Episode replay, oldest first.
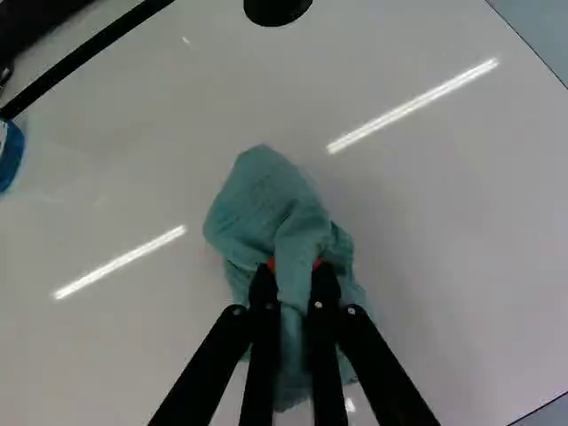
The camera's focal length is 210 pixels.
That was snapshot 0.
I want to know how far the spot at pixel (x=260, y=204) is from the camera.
18.2 centimetres
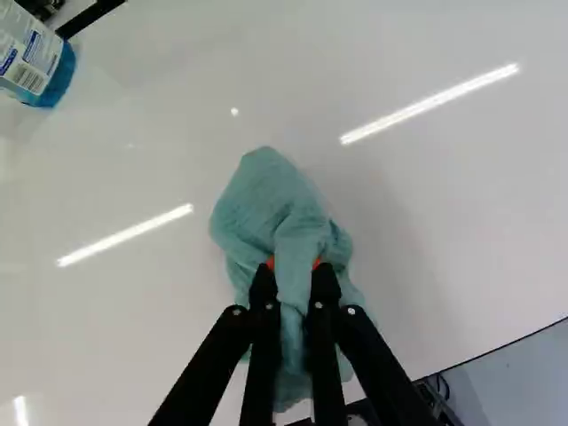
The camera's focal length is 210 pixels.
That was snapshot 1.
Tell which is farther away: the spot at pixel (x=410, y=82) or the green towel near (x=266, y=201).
the spot at pixel (x=410, y=82)
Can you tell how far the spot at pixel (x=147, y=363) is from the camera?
23.2 centimetres
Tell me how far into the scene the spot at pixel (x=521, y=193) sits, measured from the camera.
19.9 centimetres
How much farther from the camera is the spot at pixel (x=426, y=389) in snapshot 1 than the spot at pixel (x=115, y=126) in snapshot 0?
28.2 centimetres
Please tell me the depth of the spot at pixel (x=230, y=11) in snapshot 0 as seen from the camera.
26.6 centimetres
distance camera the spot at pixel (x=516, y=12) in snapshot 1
22.1 centimetres
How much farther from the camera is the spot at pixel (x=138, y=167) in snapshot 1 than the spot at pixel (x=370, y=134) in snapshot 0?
4.8 centimetres
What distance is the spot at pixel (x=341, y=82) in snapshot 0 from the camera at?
23.1 centimetres
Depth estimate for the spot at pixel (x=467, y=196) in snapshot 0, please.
19.7 centimetres
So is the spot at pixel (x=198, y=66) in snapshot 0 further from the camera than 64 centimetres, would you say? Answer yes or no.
no
